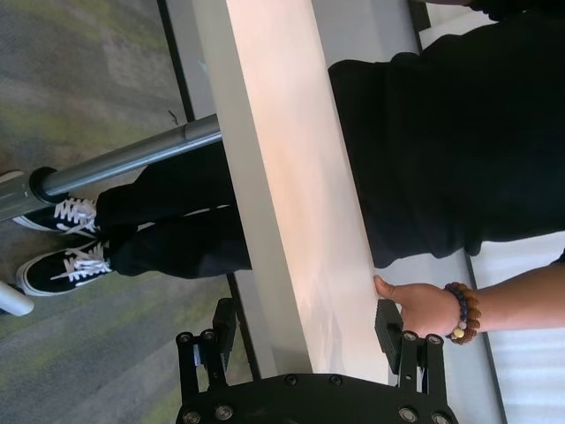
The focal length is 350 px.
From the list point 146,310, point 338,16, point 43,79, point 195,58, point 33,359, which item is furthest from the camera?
point 195,58

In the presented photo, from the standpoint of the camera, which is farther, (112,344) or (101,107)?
(101,107)

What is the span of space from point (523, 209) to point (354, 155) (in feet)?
0.80

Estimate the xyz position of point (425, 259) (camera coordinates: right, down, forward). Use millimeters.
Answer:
(547, 173, 1324)

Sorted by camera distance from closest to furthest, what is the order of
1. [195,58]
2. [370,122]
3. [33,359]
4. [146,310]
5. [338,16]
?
[370,122] < [33,359] < [146,310] < [338,16] < [195,58]

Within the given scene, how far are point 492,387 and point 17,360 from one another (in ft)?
4.88

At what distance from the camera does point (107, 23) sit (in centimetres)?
122.5

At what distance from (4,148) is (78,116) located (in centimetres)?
25.4

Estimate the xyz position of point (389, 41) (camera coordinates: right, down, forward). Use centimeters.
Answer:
(38.9, -62.8, 125.5)

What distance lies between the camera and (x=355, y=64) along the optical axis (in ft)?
1.94

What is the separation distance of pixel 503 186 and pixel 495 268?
36.50 inches

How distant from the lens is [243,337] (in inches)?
62.72

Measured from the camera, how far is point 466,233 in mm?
514

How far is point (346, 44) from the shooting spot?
131.0cm

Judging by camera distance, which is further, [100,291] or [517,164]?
[100,291]

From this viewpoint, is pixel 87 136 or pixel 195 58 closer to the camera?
pixel 87 136

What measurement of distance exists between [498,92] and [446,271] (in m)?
1.00

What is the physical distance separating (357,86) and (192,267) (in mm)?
516

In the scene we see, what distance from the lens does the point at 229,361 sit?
146.6cm

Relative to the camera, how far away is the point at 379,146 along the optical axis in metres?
0.53

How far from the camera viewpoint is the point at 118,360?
98.0 cm

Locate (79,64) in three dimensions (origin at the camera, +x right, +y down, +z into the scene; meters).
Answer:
(-0.634, -0.467, 1.073)

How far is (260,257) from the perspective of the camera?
0.553 feet
